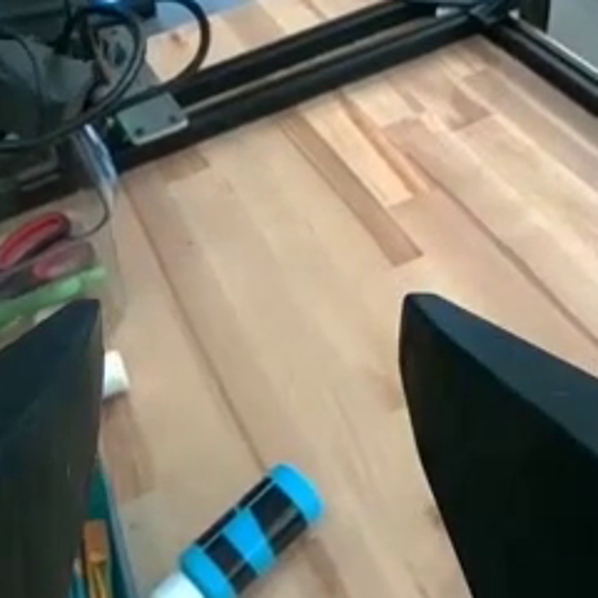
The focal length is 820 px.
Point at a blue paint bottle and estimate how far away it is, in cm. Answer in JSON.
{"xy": [232, 554], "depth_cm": 40.1}
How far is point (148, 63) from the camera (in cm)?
75.9
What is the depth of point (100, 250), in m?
0.543
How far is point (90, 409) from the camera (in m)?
0.093
